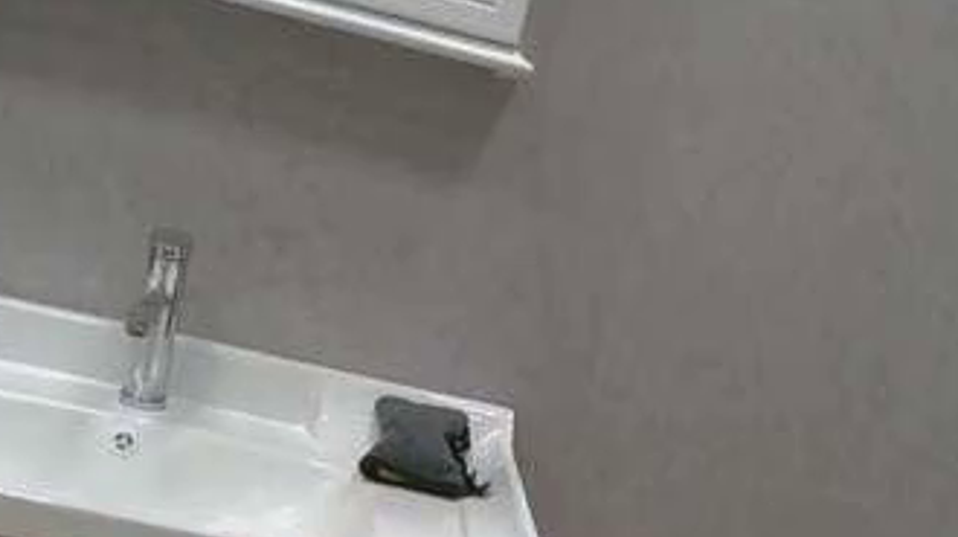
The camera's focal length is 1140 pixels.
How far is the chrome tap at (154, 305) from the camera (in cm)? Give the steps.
True size ≈ 19.6 cm
Edge pixels: (139, 408), (166, 230)
Size in pixels = √((166 − 139)² + (408 − 230)²) = 180 px
Distance from the camera = focal length × true size / size in pixels = 1140 × 19.6 / 180 = 124.1 cm
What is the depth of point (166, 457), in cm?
118.4
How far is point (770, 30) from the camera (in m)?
1.28
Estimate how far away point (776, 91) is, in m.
1.30
